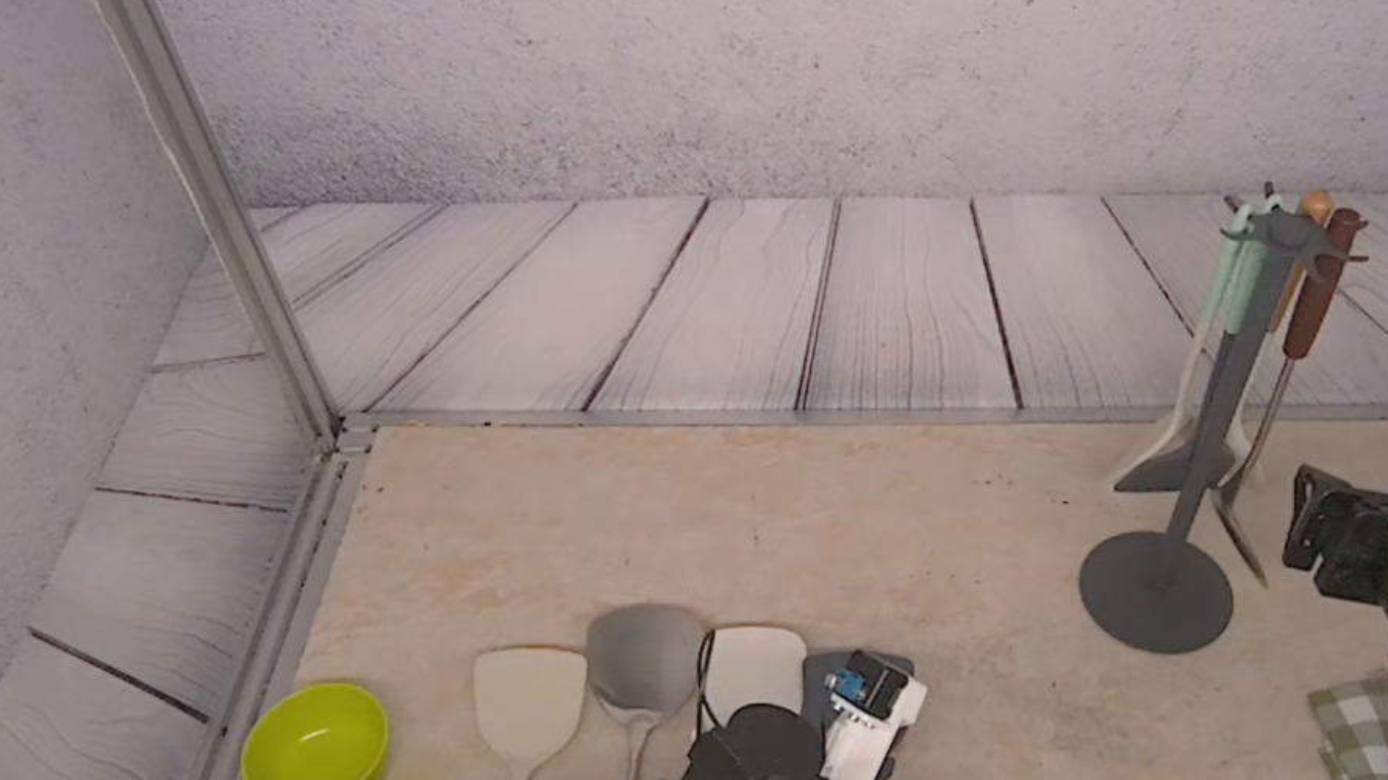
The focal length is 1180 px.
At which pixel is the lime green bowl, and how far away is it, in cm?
(316, 743), 97.8 cm
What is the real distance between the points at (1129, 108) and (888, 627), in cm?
50.0
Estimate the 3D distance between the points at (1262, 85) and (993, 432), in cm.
41.4
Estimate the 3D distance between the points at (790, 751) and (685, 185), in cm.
62.0
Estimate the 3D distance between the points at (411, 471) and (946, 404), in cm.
56.1
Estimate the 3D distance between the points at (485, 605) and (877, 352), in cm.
46.2
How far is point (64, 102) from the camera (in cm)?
85.7
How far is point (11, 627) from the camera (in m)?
0.793
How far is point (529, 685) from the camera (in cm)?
99.5
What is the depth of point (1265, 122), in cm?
102.7
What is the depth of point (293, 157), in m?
1.043
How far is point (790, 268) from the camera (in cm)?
113.6
